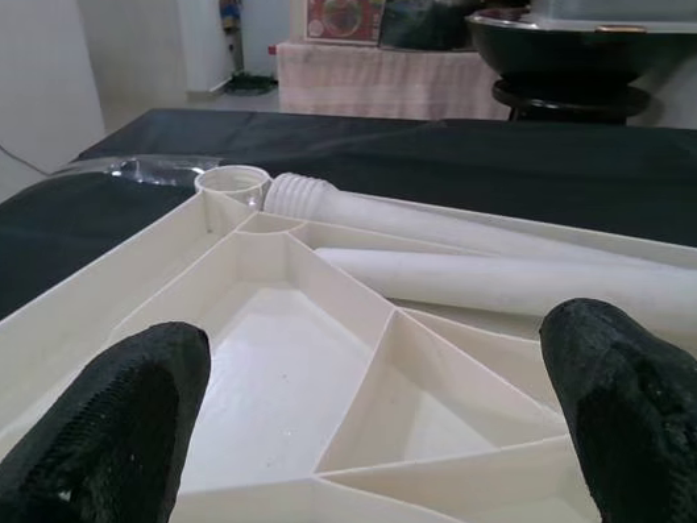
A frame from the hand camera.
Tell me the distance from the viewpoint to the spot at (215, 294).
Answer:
roughly 29.5 centimeters
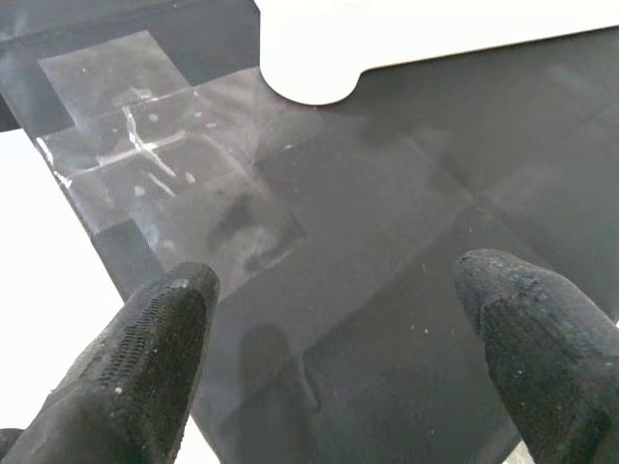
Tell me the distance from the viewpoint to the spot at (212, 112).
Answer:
roughly 22.9 centimeters
